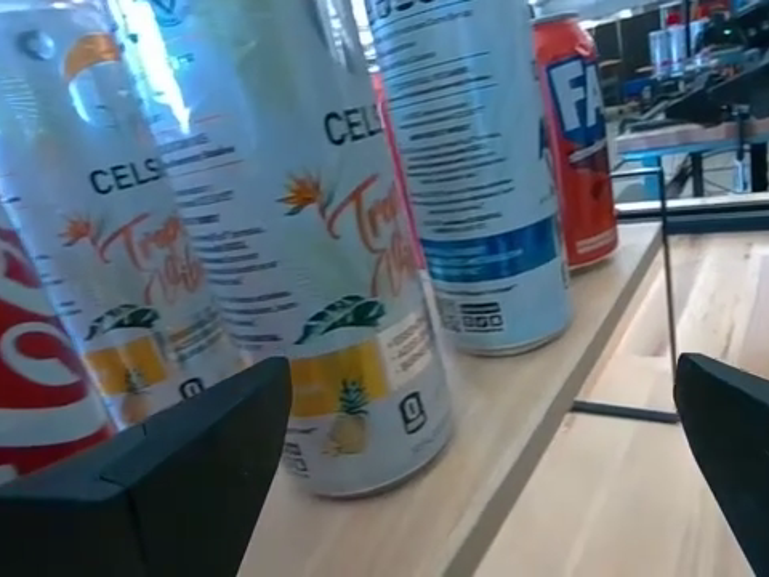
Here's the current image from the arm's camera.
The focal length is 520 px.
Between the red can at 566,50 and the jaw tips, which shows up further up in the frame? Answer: the red can at 566,50
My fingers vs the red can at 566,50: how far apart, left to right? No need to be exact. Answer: 2 in right
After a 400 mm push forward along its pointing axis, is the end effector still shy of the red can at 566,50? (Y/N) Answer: N
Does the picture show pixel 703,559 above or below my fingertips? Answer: below
